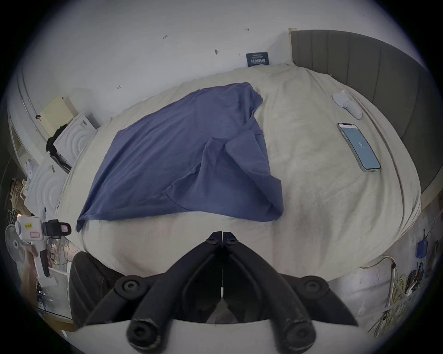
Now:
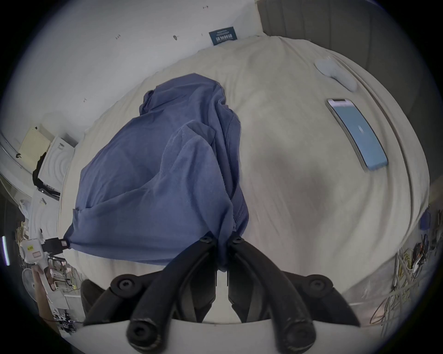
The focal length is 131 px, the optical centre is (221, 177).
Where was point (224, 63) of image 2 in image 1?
[262, 85]
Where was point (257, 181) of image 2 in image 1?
[290, 165]
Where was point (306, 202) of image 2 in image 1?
[322, 181]
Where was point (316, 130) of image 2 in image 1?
[328, 141]
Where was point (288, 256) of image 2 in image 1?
[312, 214]
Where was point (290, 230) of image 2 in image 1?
[312, 196]
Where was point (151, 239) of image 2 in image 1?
[202, 197]
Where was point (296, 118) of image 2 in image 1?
[316, 132]
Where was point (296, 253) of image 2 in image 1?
[318, 213]
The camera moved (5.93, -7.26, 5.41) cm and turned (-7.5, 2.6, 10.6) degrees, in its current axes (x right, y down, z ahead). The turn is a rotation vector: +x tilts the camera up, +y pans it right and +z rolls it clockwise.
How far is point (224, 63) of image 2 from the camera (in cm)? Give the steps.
Same point in image 1: (262, 85)
Lens distortion: too large to triangulate
Depth by eye ~ 29.8 cm
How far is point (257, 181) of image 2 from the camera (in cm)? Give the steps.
Same point in image 1: (290, 165)
Lens distortion: too large to triangulate
Depth by eye ~ 14.8 cm
